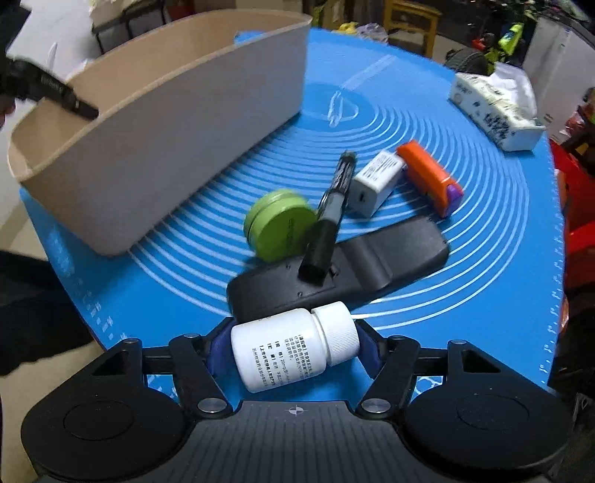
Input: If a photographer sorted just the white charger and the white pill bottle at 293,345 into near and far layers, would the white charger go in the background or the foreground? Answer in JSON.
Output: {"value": "the background"}
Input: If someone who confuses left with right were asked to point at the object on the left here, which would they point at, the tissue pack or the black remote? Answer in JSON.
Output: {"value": "the tissue pack"}
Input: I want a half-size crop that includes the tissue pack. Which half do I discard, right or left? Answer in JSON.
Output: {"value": "left"}
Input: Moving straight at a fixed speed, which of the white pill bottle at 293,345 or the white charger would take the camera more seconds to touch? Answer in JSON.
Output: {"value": "the white charger"}
